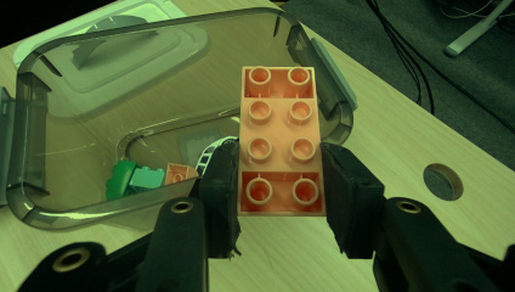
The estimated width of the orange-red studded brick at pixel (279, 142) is 3.5 cm.
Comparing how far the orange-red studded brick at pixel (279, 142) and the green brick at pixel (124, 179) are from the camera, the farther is the green brick.
